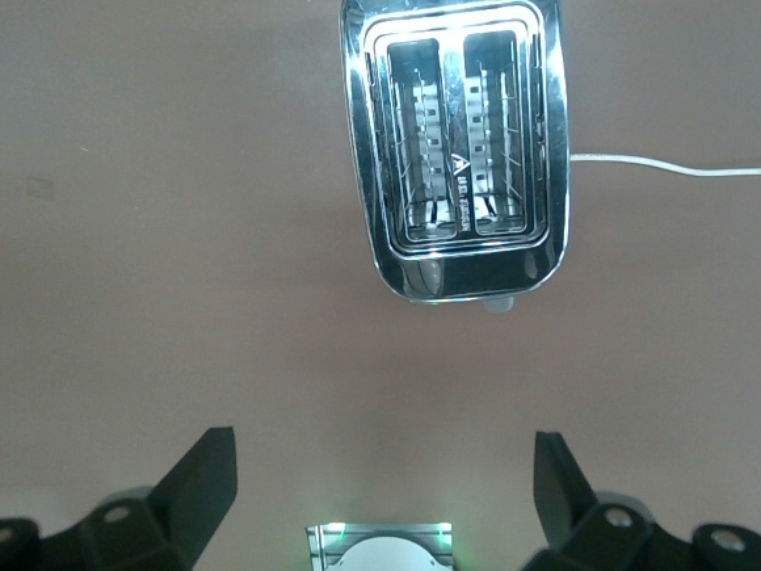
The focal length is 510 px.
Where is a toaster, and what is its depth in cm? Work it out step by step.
Pixel: (457, 125)
Opposite edges: (351, 136), (566, 108)
Apparent size = sqrt((566 - 351)^2 + (136 - 108)^2) = 217 px
Physical size ≈ 15.1 cm
Distance = focal length * physical size / apparent size = 510 * 15.1 / 217 = 35.5 cm
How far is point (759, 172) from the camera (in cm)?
53.5
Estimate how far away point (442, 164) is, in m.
0.394
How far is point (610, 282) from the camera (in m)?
0.576
